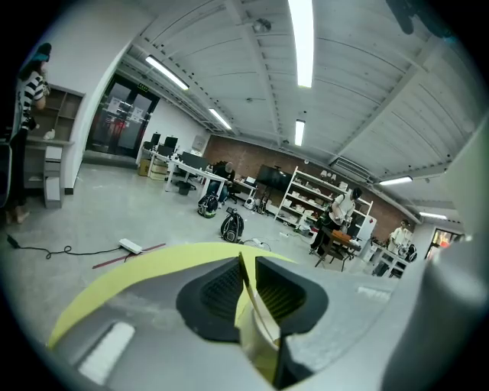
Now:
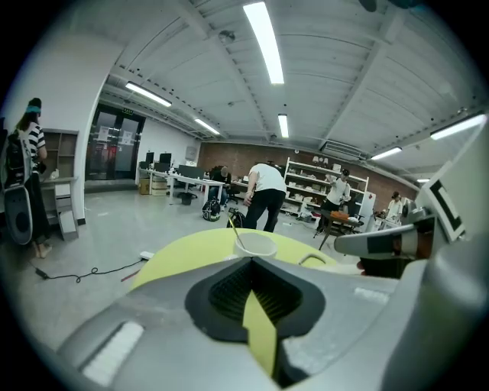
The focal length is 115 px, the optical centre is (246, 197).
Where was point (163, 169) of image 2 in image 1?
[166, 153]
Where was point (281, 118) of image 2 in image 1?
[298, 125]
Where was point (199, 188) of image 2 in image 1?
[200, 180]
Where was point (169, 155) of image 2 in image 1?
[175, 140]
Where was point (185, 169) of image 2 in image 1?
[188, 158]
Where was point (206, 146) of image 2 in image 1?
[215, 139]
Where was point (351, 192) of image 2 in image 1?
[353, 213]
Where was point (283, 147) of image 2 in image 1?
[292, 155]
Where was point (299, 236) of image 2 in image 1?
[295, 249]
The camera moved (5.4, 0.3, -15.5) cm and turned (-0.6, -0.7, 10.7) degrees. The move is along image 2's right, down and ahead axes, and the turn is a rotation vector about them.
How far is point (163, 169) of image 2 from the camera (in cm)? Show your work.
In image 1: (166, 153)
Lens distortion: too large to triangulate
Depth ≈ 257.1 cm
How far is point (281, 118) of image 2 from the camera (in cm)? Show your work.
In image 1: (298, 125)
Lens distortion: too large to triangulate
Depth ≈ 217.8 cm
